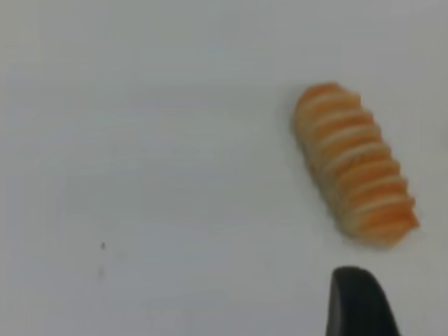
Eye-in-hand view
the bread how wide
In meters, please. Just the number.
0.065

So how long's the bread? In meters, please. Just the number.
0.147

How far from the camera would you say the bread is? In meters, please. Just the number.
0.505

